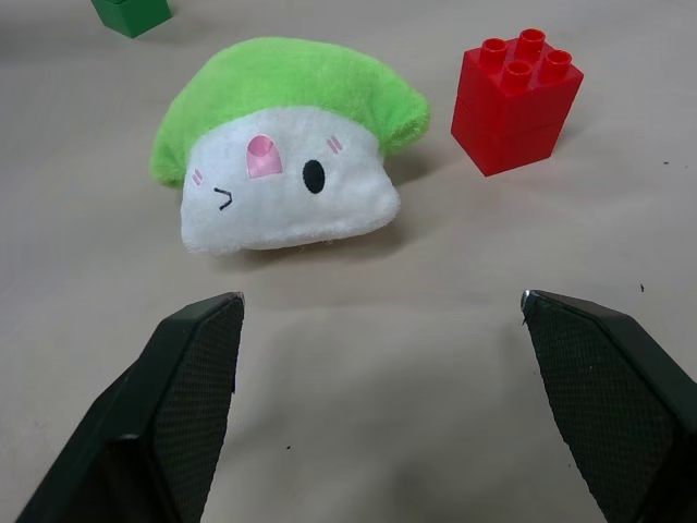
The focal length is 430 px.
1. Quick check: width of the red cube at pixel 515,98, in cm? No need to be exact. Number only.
4
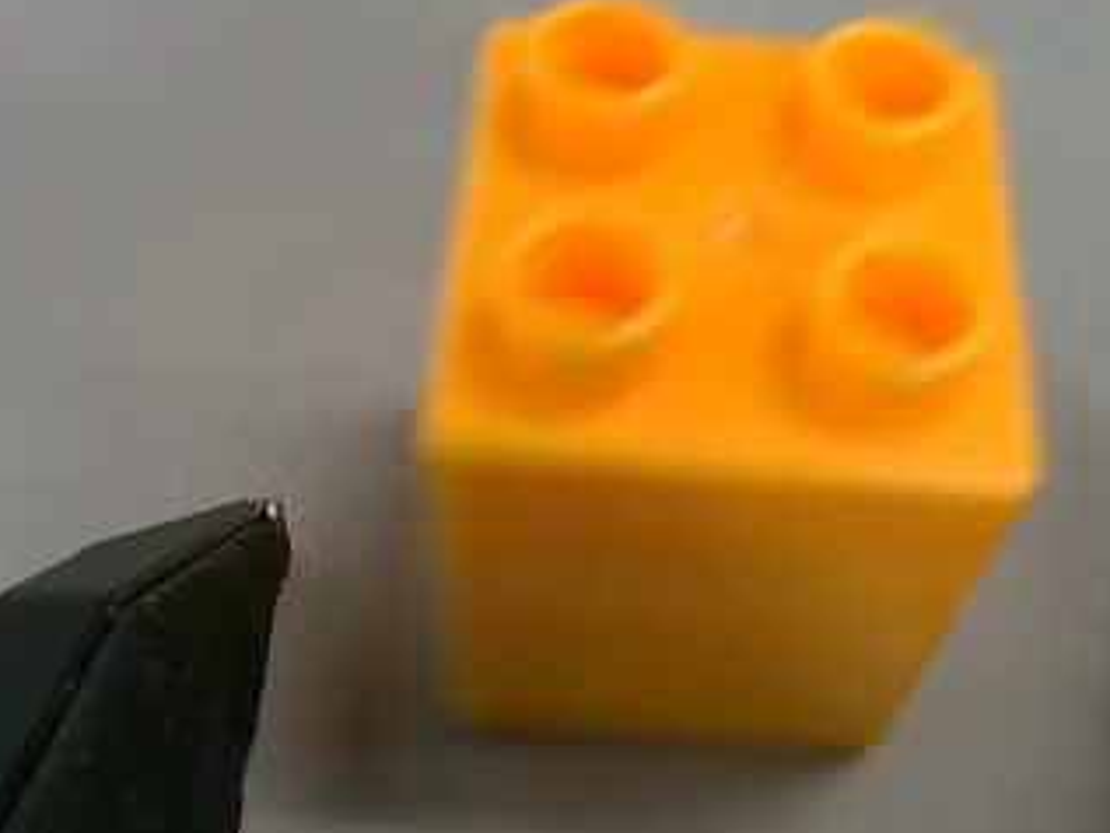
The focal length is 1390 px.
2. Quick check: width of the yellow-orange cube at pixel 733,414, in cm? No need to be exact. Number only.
3
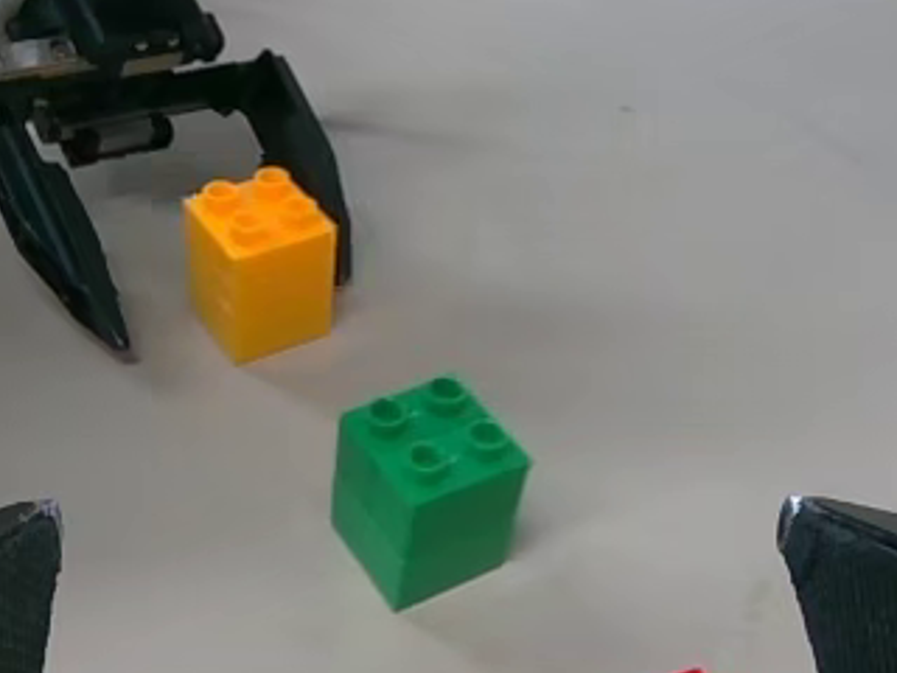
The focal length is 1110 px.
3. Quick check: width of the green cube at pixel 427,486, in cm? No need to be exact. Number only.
5
